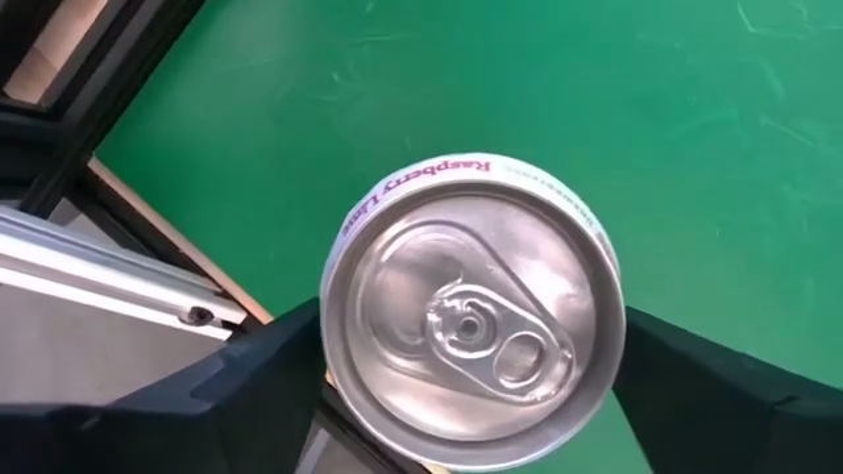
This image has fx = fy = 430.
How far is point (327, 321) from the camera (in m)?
0.087
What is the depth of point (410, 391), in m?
0.093
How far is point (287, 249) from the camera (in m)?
0.212
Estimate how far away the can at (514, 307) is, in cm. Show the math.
Physical size ≈ 6.1 cm
Edges: (321, 329), (621, 296)
Size in pixels = √((621 - 321)² + (329 - 296)²) = 302 px
Depth = focal length · physical size / size in pixels = 430 · 6.1 / 302 = 8.7 cm
